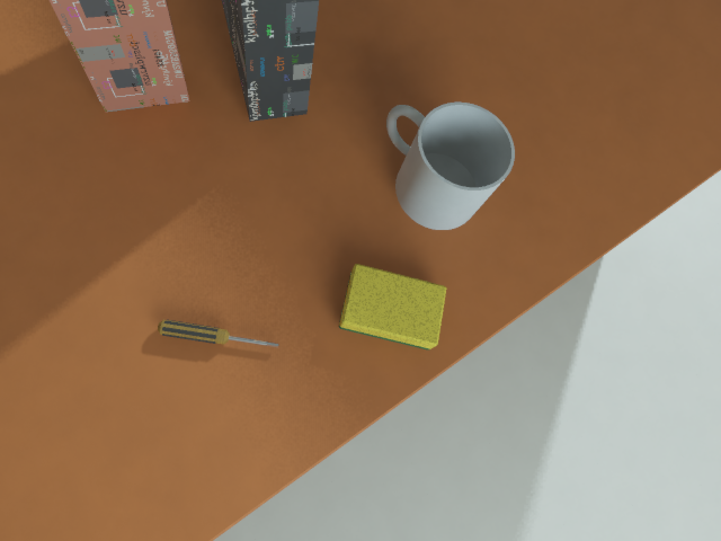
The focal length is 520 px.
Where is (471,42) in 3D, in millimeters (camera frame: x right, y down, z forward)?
(133, -273, 619)

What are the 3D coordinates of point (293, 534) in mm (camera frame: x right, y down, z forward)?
(-131, 516, 1013)

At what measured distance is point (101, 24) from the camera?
1.365ft

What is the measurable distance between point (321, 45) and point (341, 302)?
0.978ft

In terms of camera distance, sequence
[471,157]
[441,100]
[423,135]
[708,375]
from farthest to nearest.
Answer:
[708,375] > [441,100] > [471,157] > [423,135]

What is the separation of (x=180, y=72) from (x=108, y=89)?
68 millimetres

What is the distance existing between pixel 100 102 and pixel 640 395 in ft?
4.10

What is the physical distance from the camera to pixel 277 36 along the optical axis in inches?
17.09

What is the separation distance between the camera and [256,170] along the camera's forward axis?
52.1 centimetres

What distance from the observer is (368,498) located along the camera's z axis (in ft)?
3.46

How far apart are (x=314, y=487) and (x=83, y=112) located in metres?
0.82

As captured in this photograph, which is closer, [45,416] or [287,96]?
[45,416]

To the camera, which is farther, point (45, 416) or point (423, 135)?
point (423, 135)

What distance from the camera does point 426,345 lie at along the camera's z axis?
1.554 feet

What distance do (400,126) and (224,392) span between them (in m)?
0.33

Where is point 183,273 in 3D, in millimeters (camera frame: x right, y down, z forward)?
(-163, 3, 477)

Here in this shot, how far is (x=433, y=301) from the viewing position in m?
0.48

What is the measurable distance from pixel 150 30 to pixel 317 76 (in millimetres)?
186

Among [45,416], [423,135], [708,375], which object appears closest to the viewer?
[45,416]

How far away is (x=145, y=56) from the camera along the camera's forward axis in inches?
18.13

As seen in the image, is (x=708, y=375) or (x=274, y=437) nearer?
(x=274, y=437)

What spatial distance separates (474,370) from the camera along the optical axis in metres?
1.18

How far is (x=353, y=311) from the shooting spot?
0.46 metres
